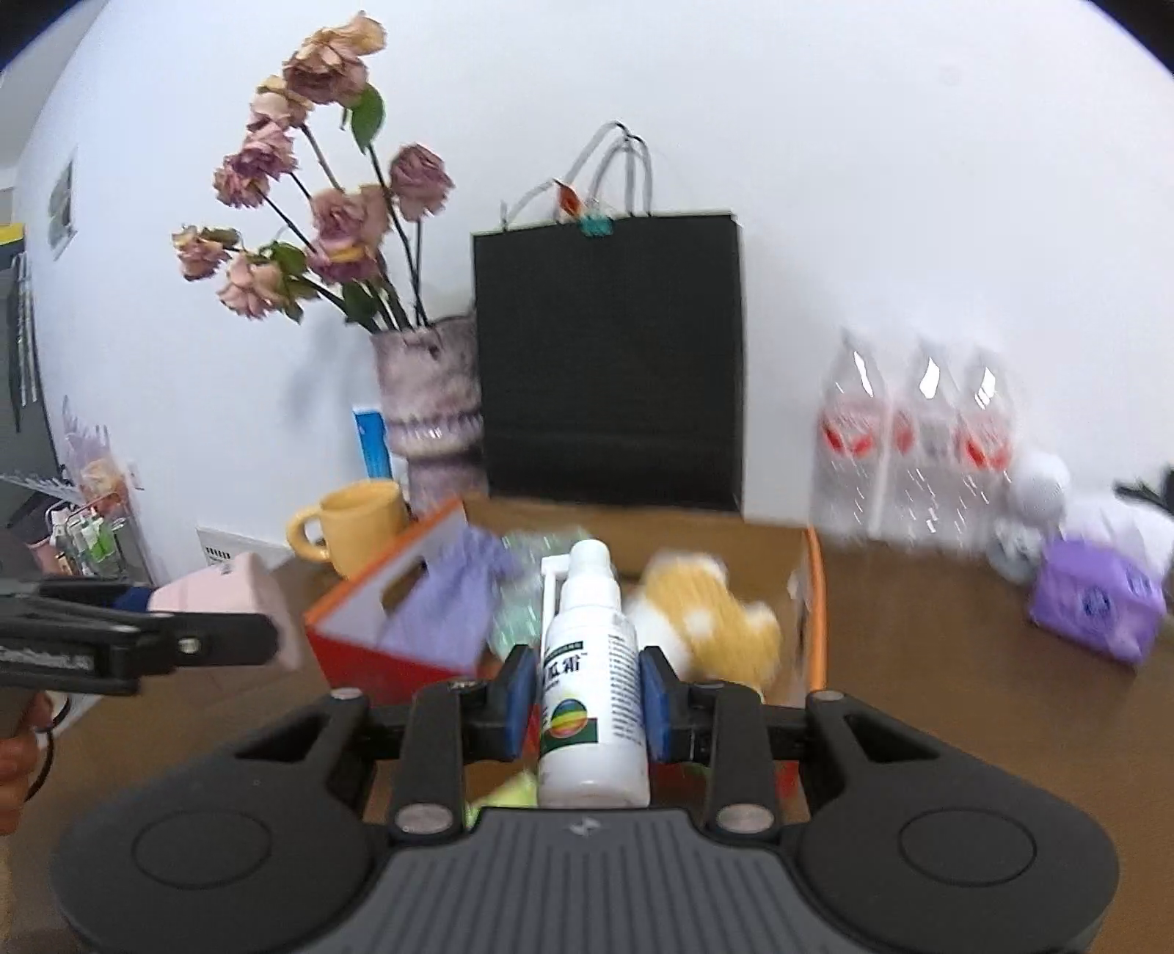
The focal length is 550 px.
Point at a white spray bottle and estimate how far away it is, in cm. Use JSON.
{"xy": [591, 705], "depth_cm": 11.9}
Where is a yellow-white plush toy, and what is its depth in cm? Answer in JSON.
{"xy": [705, 617], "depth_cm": 32.0}
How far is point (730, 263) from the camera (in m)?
0.390
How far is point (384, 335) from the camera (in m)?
0.536
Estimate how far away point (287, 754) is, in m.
0.072
